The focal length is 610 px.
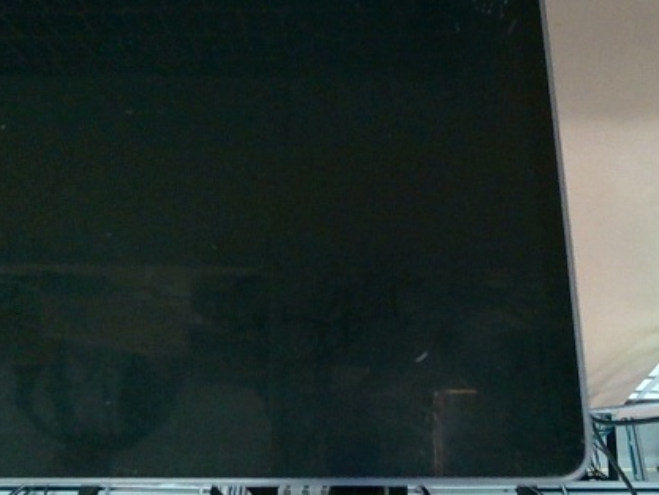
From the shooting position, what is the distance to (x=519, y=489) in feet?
3.75

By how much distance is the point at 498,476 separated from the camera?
0.470 feet

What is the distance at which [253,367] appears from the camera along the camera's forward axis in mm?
161

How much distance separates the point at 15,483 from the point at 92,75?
0.401 ft

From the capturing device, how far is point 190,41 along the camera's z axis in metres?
0.21

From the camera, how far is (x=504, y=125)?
0.18 m

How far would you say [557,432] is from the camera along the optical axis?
5.72 inches

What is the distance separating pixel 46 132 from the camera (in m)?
0.20

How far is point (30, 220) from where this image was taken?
0.19 m

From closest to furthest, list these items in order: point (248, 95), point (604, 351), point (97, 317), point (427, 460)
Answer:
point (427, 460)
point (97, 317)
point (248, 95)
point (604, 351)

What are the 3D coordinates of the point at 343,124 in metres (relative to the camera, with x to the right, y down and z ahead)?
(0.005, -0.037, 0.188)

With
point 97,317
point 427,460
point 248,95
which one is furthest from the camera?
point 248,95

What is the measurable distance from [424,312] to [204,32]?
0.385 ft

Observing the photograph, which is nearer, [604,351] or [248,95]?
[248,95]

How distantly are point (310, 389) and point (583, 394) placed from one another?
0.231ft

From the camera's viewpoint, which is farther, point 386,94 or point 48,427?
point 386,94

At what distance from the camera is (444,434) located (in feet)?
0.49

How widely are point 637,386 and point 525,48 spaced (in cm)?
51.6

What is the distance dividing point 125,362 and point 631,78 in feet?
0.85

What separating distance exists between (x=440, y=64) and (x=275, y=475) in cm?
13.1

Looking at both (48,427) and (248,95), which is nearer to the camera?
(48,427)

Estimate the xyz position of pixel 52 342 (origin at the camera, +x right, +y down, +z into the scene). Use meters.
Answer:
(-0.073, 0.026, 0.170)

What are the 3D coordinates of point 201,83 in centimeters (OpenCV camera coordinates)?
(-3.9, -5.1, 20.0)
